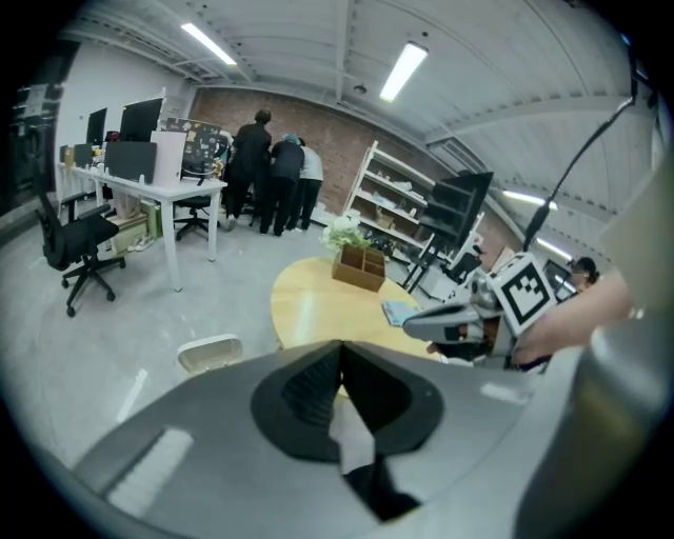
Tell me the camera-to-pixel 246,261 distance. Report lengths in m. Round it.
About 1.6 meters
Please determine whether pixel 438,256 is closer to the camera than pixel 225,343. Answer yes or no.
No
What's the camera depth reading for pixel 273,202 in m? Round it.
About 2.0 meters
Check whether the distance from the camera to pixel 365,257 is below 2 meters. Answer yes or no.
Yes
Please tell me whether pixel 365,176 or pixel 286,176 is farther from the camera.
Pixel 365,176
